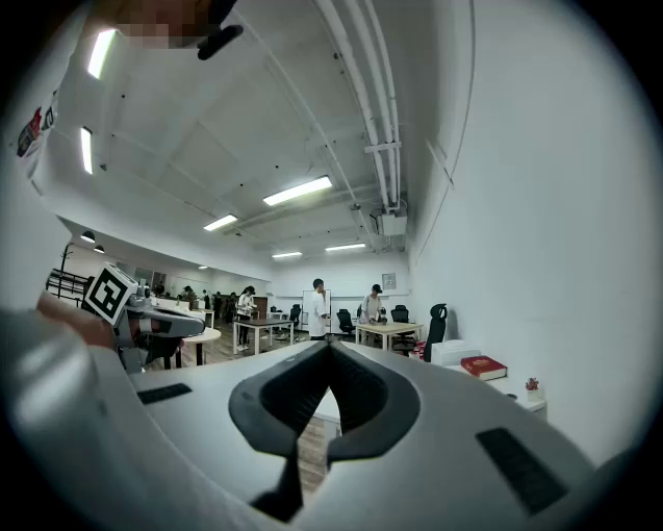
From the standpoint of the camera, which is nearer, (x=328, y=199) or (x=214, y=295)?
(x=328, y=199)

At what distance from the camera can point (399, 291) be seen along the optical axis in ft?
16.73

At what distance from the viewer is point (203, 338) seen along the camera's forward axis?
52.79 inches

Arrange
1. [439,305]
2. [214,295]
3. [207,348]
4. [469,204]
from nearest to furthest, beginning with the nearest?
[469,204] < [439,305] < [207,348] < [214,295]

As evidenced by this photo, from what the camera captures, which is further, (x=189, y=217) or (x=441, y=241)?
(x=189, y=217)

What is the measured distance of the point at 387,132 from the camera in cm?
125.8

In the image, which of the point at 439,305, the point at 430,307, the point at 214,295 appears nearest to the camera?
the point at 439,305

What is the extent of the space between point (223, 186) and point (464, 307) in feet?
15.57

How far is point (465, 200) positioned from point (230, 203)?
4.76 m

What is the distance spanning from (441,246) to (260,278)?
20.821 feet

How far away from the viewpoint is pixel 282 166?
8.866 feet

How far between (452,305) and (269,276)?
664.7cm

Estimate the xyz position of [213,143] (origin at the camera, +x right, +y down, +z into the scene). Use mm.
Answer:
(-2090, -2180, 1980)

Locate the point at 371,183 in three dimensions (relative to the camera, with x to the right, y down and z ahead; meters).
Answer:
(0.812, -1.669, 2.969)

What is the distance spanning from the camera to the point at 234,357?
270.4cm

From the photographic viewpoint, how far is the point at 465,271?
3.530 feet

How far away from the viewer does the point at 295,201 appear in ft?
11.78

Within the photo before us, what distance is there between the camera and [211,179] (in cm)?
278.9

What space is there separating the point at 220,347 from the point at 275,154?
443.8 centimetres

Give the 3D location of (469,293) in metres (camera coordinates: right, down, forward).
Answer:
(1.096, 0.221, 1.014)

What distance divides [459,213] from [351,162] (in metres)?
2.26

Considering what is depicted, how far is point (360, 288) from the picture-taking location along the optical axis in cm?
561.5

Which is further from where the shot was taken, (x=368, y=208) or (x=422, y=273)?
(x=368, y=208)
